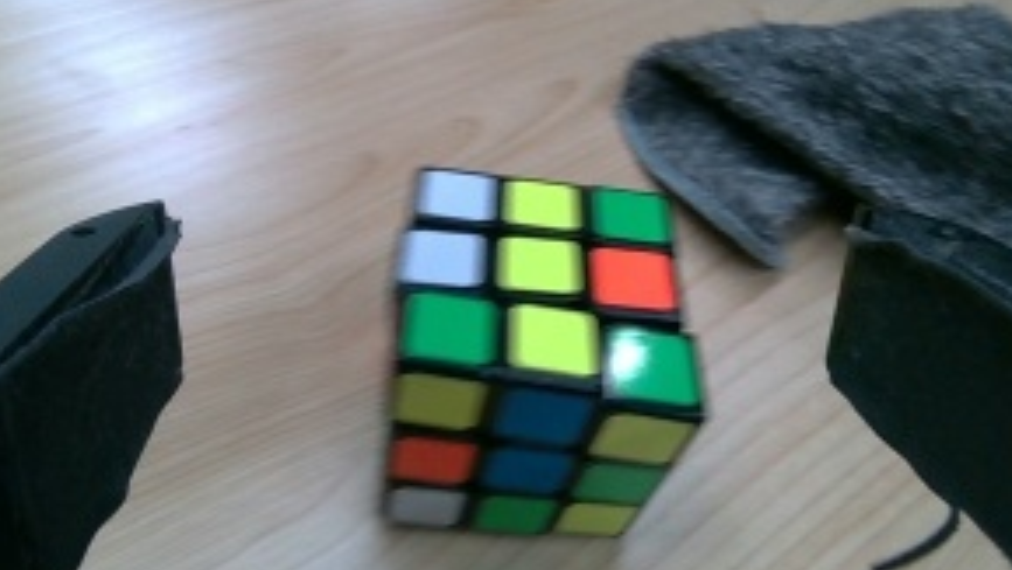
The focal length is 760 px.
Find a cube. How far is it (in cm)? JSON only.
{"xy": [541, 375], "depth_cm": 12.9}
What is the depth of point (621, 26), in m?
0.329
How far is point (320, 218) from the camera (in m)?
0.233
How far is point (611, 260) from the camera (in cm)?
14.8
